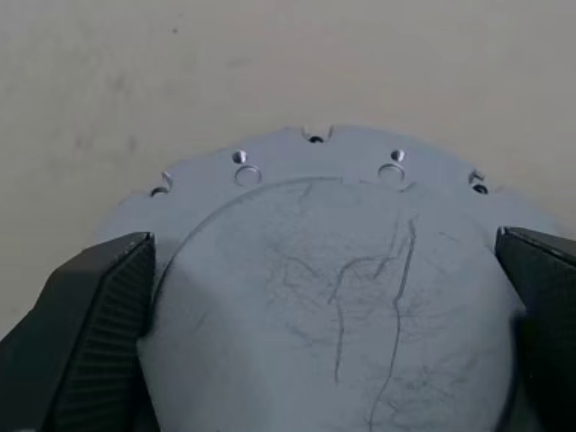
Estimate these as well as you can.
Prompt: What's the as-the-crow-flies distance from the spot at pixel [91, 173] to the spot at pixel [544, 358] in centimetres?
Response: 12.2

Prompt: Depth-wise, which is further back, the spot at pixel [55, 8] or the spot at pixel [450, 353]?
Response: spot at pixel [55, 8]

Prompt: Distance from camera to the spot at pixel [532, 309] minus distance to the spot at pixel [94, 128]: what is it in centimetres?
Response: -8.1

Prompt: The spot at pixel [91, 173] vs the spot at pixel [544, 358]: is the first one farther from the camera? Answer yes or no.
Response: yes

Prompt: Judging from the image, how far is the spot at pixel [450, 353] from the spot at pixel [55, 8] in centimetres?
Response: 18.2

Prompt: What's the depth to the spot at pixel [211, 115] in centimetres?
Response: 17.2

